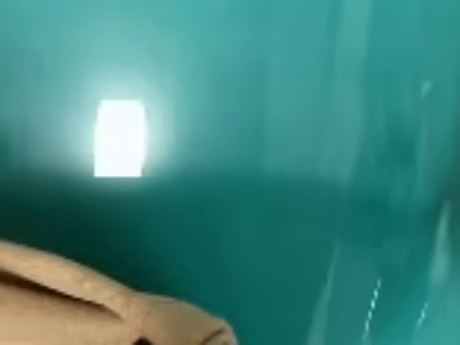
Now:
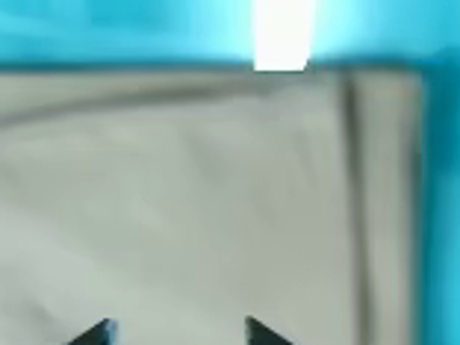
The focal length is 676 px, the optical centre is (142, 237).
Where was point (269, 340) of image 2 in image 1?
on the gripper
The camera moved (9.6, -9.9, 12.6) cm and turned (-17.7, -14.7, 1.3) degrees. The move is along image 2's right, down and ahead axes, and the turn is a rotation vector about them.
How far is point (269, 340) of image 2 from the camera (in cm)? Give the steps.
Same point in image 1: it moves with the camera, so can't triangulate
Estimated depth ≈ 15.3 cm
